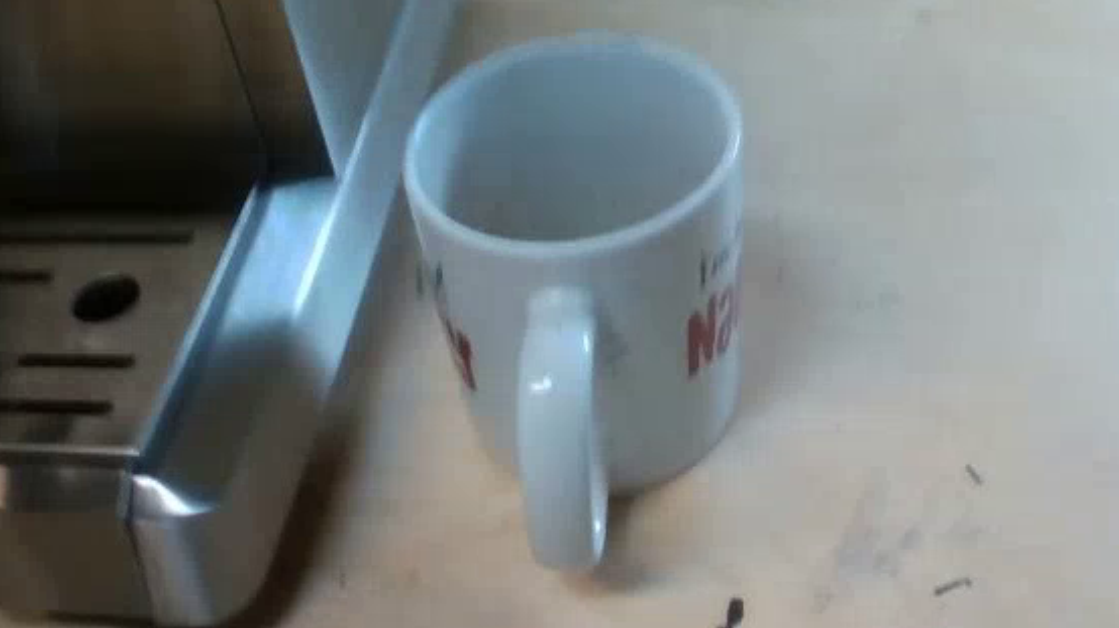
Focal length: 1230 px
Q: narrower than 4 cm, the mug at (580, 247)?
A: nope
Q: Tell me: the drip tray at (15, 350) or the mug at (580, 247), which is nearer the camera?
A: mug
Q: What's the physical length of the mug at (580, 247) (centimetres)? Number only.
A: 13.7
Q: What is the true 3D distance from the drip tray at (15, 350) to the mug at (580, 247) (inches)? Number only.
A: 6.2
